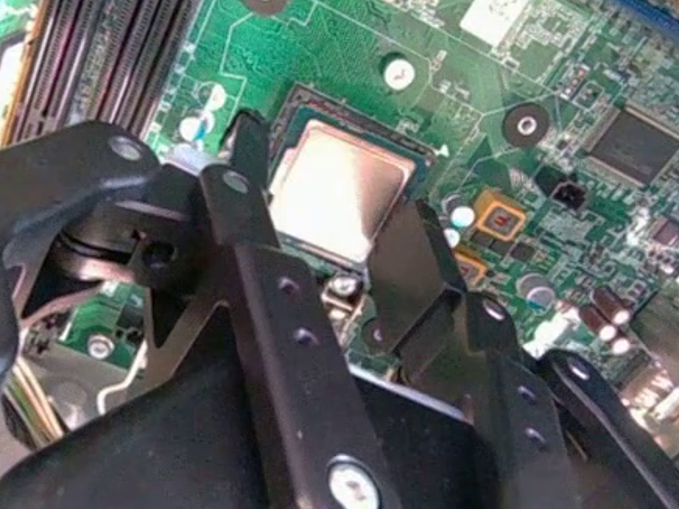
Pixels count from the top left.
| deeper of the point at (394, 296) and the point at (527, 182) | the point at (527, 182) |
| the point at (284, 190) or the point at (678, 484) in front | the point at (678, 484) |
| the point at (262, 379) depth | 73mm |
| camera depth of the point at (544, 114) | 165mm |
